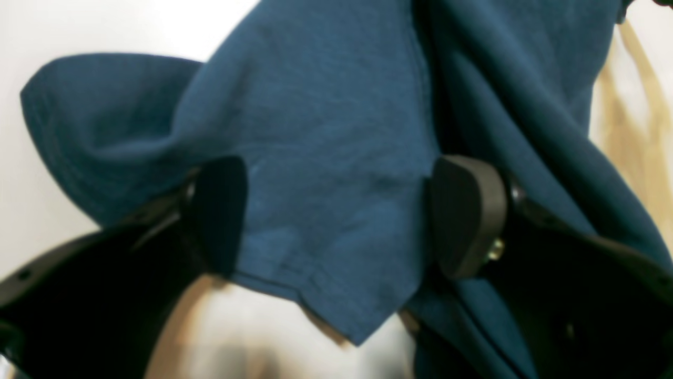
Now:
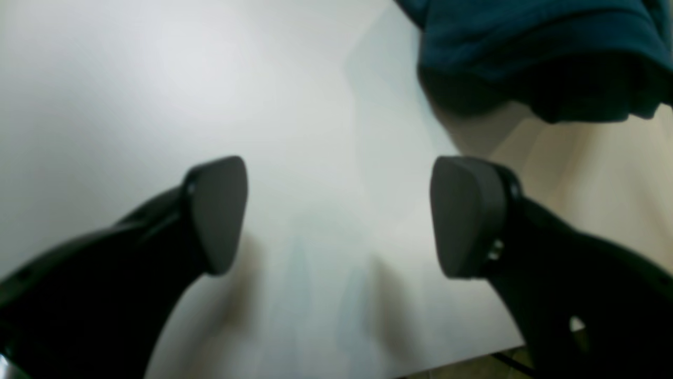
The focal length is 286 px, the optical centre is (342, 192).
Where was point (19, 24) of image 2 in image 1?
out of view
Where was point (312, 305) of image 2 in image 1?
[389, 354]
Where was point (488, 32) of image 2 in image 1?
moved
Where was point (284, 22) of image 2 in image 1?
out of view
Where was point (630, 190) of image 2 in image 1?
out of view
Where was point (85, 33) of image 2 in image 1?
out of view
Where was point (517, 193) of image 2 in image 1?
on the gripper
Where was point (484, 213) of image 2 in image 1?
on the gripper
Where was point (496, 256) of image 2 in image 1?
on the gripper
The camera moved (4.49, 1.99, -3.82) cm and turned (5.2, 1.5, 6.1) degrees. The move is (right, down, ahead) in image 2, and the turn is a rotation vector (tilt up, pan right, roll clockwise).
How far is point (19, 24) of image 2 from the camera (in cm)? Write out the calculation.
Match in image 1: out of view, so can't triangulate
Depth ≈ 12.8 cm
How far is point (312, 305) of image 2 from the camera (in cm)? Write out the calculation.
Match in image 1: (389, 354)
Lens distortion: small
With the camera's turn undone = (389, 354) rotated by (-5.2, -1.5, -6.1) degrees = (403, 383)
Parallax in x = 403 − 312 = 91 px
Pixels from centre = 403 − 342 = 61 px
Depth = (focal length × move right − pixels from centre × move ahead) ÷ parallax = (286 × 4.49 − 61 × (-3.82)) ÷ 91 = (1284.14 − (-233.02)) ÷ 91 = 1517.16 ÷ 91 = 16.7 cm
